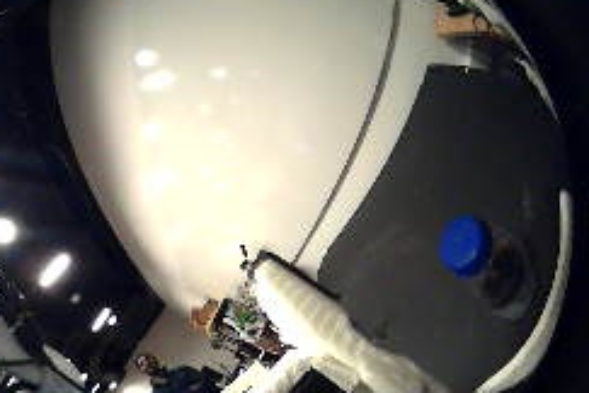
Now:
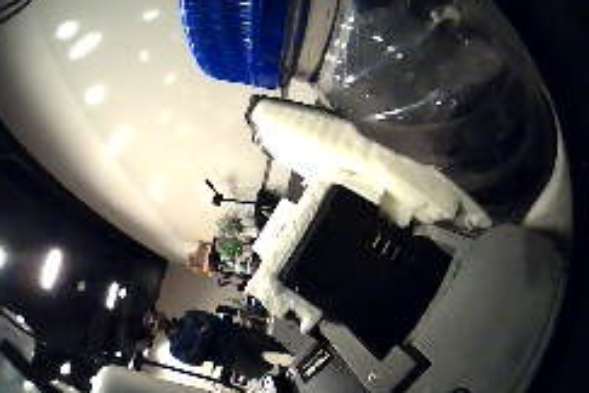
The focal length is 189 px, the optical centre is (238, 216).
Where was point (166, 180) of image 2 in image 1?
[198, 232]
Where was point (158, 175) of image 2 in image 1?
[193, 225]
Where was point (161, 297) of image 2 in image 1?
[146, 337]
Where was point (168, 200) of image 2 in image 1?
[193, 250]
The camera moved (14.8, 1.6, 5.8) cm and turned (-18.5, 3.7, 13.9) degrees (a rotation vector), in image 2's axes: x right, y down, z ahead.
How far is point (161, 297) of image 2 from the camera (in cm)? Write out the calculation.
In image 1: (146, 337)
Lens distortion: too large to triangulate
Depth by eye ≈ 546.7 cm
